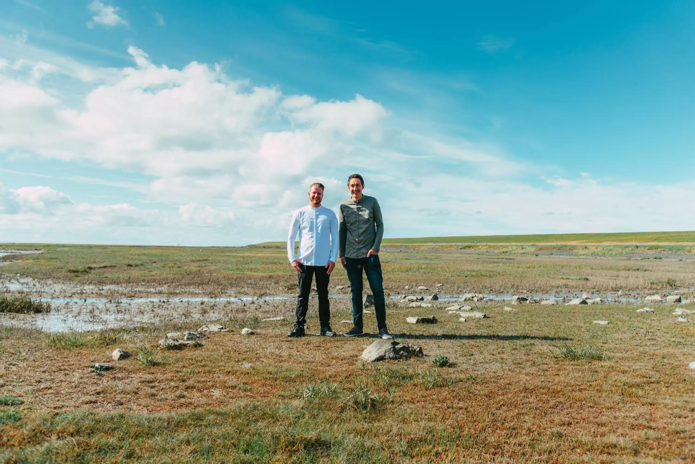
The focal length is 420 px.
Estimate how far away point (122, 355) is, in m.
6.52
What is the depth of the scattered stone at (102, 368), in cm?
587.5
